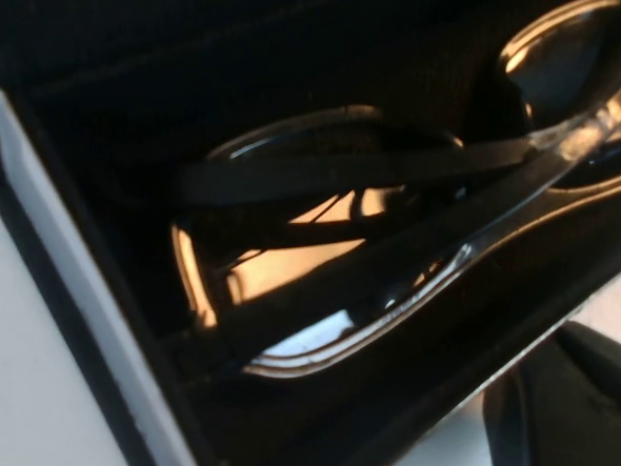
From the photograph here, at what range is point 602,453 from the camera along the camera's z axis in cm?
7.3

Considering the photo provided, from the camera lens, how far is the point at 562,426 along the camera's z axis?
7.9 cm

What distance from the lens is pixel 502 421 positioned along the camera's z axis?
105 mm

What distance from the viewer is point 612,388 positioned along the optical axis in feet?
0.289

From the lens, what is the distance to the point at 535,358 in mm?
97

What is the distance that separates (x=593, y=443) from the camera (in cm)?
7.5

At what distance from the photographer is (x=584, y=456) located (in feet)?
0.238
